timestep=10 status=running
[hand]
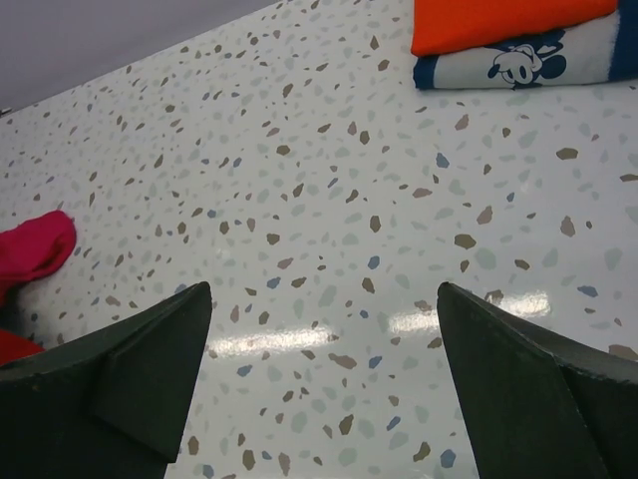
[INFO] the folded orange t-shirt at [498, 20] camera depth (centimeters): 40.9
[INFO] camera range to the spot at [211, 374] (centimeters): 44.7
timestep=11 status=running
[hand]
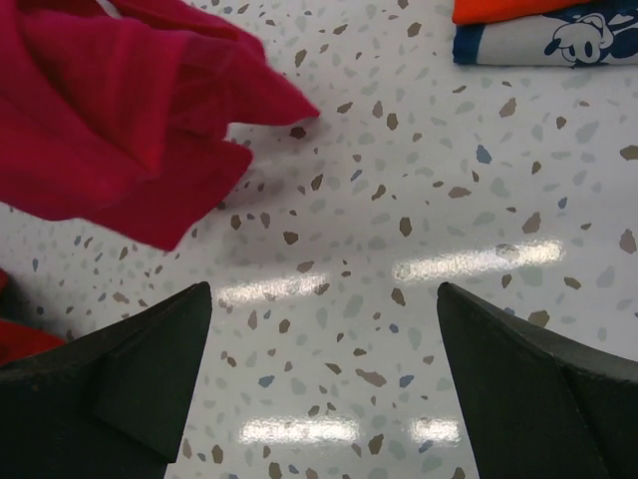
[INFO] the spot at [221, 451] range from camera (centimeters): 41.9
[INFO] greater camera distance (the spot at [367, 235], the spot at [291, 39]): spot at [291, 39]
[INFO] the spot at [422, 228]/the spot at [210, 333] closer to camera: spot at [422, 228]
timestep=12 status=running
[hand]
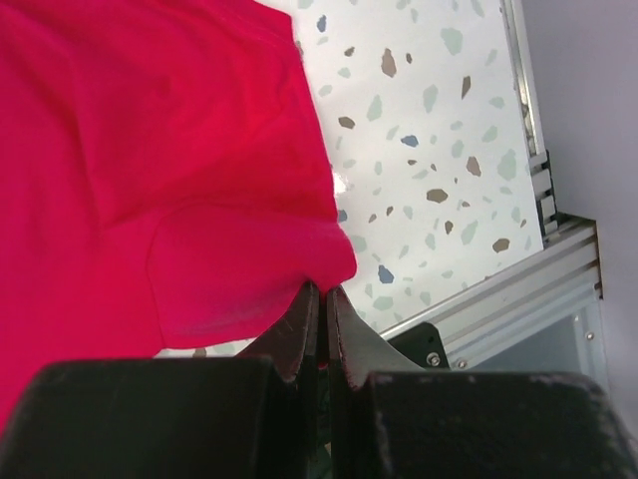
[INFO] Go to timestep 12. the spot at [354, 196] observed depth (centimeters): 33.0
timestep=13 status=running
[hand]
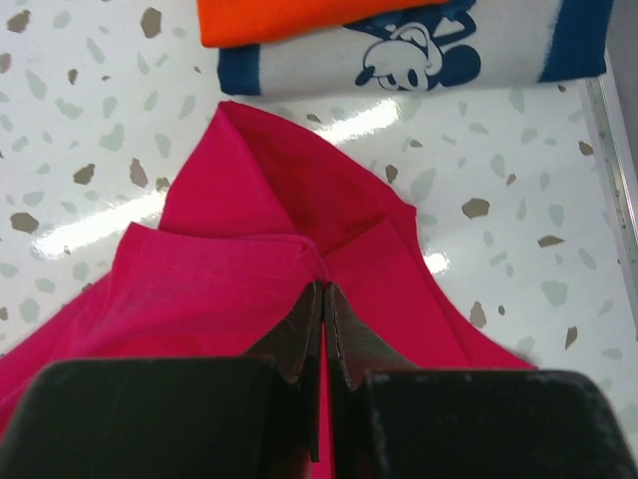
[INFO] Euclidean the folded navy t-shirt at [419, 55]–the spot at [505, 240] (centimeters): 14.0
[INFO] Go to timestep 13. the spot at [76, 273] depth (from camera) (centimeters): 29.6
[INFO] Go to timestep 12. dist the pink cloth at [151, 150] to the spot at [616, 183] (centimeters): 39.1
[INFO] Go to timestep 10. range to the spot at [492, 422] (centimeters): 10.1
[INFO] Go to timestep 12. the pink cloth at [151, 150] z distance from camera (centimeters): 26.8
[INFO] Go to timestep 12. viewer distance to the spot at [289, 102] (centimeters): 28.2
